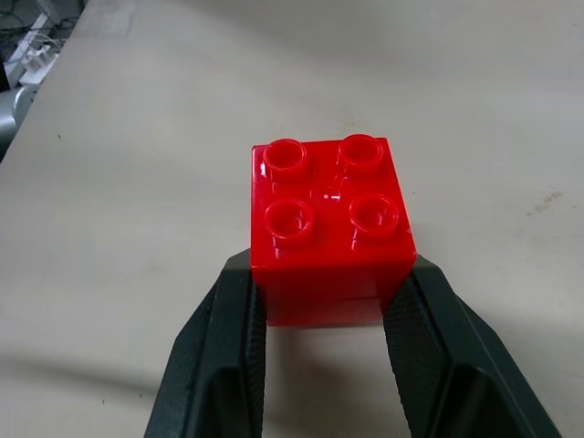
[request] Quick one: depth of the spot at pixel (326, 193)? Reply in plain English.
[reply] Close to 3.1 inches.
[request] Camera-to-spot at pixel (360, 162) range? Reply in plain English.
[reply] I'd estimate 3.0 inches.
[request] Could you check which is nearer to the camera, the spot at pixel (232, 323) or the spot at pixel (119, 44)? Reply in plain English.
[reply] That's the spot at pixel (232, 323).
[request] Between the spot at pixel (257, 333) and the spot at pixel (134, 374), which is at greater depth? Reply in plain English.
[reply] It would be the spot at pixel (134, 374).
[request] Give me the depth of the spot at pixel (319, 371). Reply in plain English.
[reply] The camera is 3.9 inches from the spot at pixel (319, 371).
